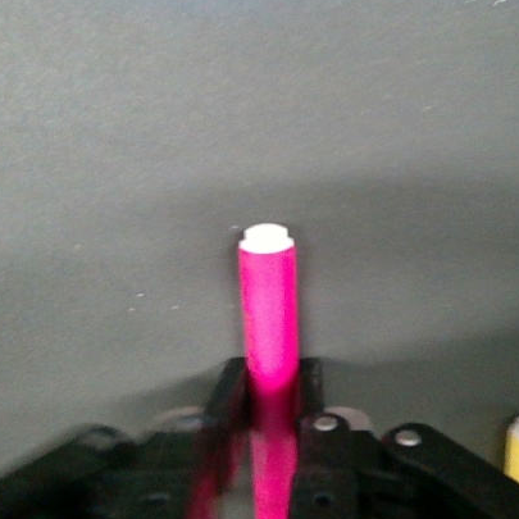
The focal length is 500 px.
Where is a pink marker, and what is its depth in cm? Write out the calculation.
Location: (267, 256)
Edge pixels: (249, 375), (296, 373)
Apparent size = √((296 − 249)² + (375 − 373)²) = 47 px
Actual size ≈ 1.4 cm
Depth = focal length × actual size / apparent size = 500 × 1.4 / 47 = 14.9 cm
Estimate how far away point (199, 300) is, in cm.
14.7
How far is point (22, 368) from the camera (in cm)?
14.6
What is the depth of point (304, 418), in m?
0.12
